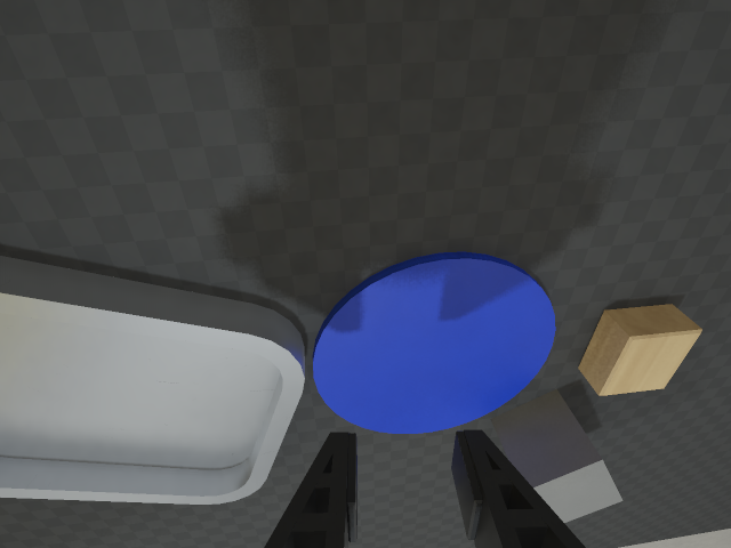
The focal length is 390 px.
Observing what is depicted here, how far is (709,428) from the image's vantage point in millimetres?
215

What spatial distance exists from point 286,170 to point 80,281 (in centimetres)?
6.5

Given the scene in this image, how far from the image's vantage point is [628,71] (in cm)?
10.0

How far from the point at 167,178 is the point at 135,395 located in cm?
8.3

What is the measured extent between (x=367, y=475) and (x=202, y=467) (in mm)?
78

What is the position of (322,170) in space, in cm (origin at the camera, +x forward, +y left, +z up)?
(10.4, 1.1, 2.7)

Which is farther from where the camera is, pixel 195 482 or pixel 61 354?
pixel 195 482

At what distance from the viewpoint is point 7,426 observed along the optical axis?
5.47 inches

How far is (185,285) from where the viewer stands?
0.390ft

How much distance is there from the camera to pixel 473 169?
110 millimetres

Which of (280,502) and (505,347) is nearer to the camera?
(505,347)

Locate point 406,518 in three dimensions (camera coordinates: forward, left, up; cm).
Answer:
(23.0, -2.4, -14.3)

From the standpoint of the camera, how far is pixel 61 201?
100 mm

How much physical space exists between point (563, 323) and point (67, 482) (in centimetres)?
19.8

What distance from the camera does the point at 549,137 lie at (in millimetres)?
107

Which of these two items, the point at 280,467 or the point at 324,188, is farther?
the point at 280,467

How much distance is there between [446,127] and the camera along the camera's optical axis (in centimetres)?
10.2
